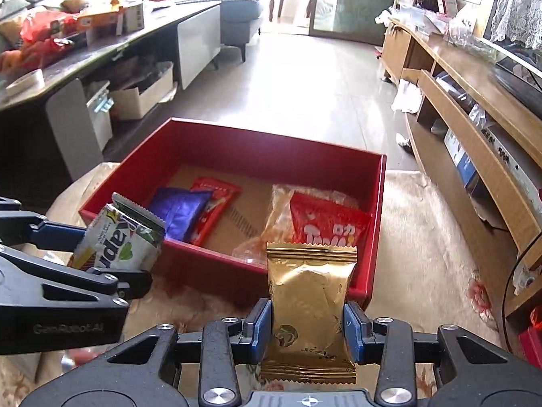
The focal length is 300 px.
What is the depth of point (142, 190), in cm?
31.4
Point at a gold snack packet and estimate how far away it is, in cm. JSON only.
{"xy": [310, 300], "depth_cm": 13.7}
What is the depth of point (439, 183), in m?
0.670
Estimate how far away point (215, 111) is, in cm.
103.3
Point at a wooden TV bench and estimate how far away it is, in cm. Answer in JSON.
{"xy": [479, 151], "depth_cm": 48.5}
